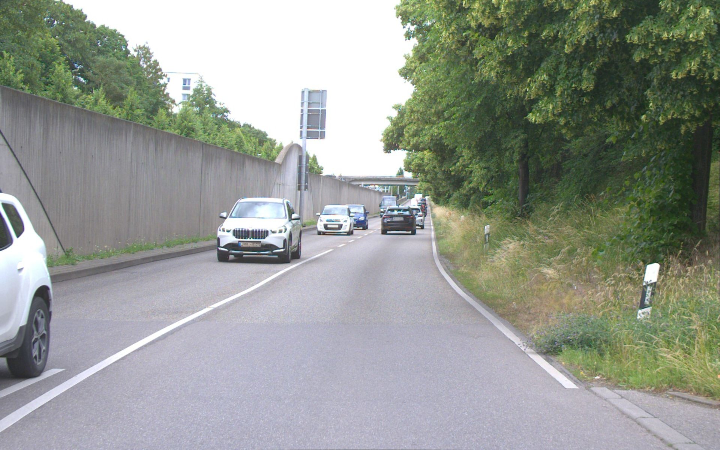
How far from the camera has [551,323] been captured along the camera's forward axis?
51.5 feet

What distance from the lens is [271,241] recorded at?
3227 centimetres

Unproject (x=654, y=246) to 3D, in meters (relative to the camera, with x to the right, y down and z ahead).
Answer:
(4.30, 0.37, 18.60)

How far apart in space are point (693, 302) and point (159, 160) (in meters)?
24.2

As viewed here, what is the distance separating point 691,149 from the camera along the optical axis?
18.3 meters

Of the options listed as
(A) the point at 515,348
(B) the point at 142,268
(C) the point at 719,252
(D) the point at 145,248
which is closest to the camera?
(A) the point at 515,348

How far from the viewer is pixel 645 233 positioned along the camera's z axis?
61.8 ft

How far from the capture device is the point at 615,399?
10.3 meters

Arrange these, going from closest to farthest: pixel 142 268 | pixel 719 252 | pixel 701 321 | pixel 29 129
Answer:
pixel 701 321
pixel 719 252
pixel 29 129
pixel 142 268

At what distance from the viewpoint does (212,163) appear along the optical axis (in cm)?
4319

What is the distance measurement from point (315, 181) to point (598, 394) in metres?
63.7

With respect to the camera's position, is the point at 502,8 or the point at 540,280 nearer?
the point at 502,8

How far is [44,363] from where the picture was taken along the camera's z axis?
445 inches

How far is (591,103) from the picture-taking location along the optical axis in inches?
663

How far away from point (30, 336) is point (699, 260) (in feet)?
34.9

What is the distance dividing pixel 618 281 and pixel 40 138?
39.0 feet

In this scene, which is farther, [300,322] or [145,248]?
[145,248]

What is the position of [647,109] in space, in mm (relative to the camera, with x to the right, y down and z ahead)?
(4136, -1569, 18352)

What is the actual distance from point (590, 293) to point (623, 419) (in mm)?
8017

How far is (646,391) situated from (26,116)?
52.2ft

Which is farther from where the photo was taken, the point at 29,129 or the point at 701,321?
the point at 29,129

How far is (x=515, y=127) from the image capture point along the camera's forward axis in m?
36.1

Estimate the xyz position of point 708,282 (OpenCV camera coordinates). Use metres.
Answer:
(4.21, 0.74, 15.42)
